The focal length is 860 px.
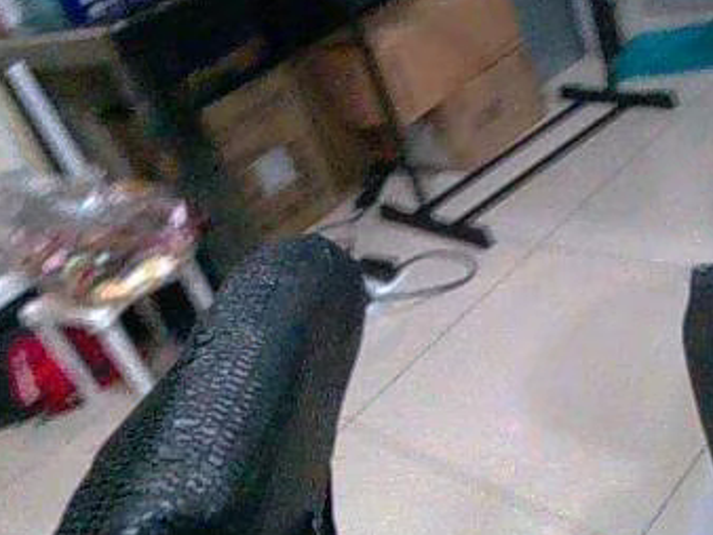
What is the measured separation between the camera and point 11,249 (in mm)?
1641

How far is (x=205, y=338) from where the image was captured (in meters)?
0.079

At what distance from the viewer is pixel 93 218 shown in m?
1.527

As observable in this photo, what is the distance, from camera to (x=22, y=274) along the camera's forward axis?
1.629m

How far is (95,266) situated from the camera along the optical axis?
1563mm

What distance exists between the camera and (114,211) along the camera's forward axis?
155.3 centimetres
